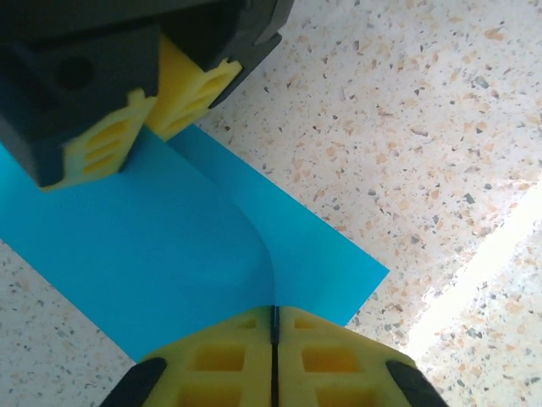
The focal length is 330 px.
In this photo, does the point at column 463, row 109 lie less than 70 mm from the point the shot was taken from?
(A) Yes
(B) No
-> (B)
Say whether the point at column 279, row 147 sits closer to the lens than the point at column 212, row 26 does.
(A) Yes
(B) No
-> (B)
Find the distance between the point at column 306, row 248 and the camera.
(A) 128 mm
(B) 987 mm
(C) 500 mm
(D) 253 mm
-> (A)
